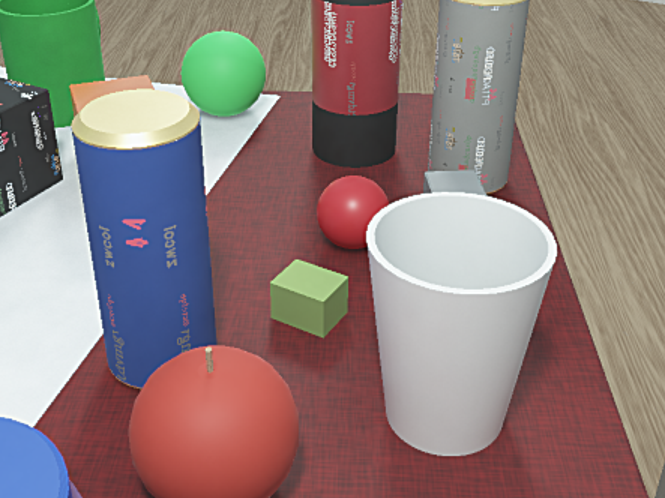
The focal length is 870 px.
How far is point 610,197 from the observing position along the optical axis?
2.050 m

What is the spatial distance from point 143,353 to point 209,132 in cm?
28.3

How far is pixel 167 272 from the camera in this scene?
374 mm

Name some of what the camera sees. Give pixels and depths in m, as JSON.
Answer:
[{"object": "block", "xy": [309, 297], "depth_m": 0.438}]

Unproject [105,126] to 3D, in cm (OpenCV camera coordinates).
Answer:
(-9.1, -4.9, 34.5)

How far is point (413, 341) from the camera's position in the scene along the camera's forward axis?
34.5 centimetres

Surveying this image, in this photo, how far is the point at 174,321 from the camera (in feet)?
1.278

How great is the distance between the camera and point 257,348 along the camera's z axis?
439mm

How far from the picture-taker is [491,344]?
33.9 centimetres

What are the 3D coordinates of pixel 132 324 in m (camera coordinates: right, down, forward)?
(-0.089, 0.033, 0.387)

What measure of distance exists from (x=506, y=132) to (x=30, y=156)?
0.302 m

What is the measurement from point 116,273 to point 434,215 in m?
0.141

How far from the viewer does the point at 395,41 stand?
0.564 metres

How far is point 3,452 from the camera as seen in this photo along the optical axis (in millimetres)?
242
